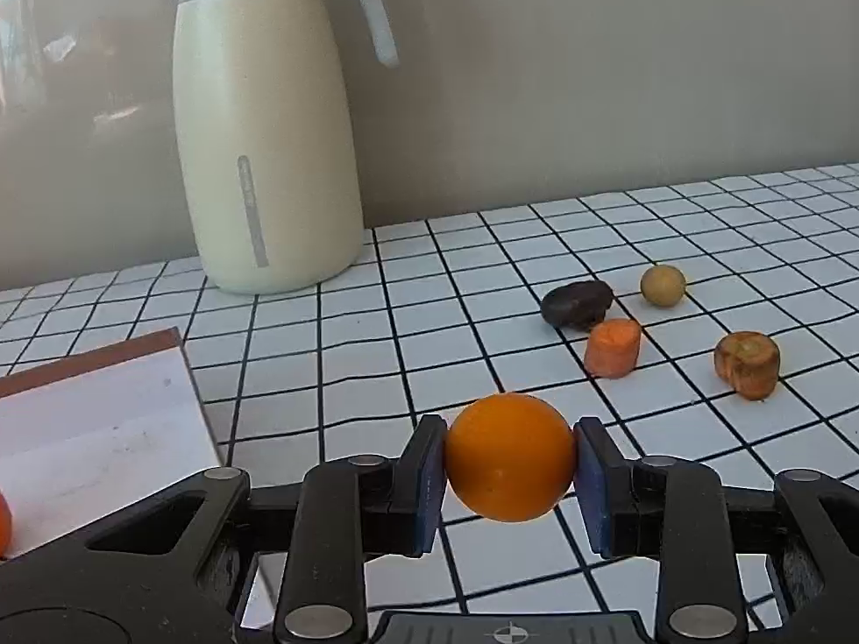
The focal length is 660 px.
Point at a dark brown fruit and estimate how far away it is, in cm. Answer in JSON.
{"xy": [578, 304], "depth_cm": 37.6}
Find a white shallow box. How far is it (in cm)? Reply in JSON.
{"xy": [75, 438], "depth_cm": 29.3}
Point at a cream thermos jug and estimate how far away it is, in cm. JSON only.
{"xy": [256, 71], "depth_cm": 39.5}
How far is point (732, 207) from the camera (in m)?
0.569
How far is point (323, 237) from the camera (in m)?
0.456
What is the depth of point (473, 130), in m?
0.588
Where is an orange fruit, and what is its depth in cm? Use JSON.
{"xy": [509, 450], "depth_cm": 13.3}
